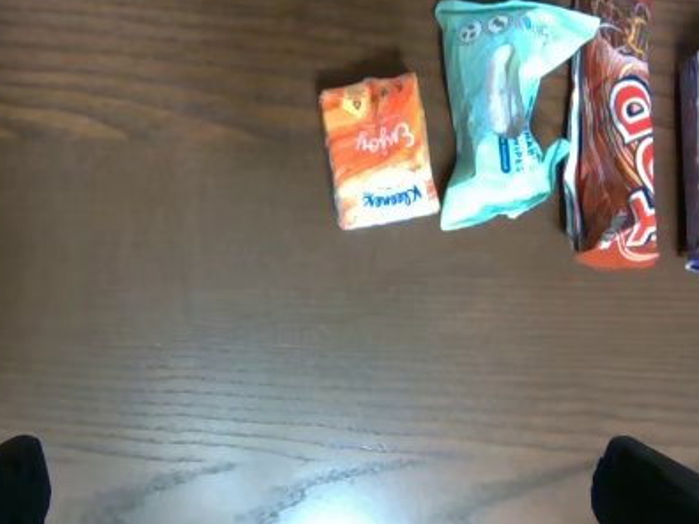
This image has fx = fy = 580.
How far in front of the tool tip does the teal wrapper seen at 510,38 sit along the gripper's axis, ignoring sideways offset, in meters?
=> ~0.235 m
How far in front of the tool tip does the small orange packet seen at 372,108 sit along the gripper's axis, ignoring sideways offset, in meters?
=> ~0.230 m
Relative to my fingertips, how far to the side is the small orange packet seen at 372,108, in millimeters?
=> right 27 mm
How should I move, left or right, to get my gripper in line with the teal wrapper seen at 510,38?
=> right
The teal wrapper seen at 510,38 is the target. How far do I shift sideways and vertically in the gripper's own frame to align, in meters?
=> right 0.095 m and up 0.049 m
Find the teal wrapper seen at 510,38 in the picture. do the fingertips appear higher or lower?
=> lower
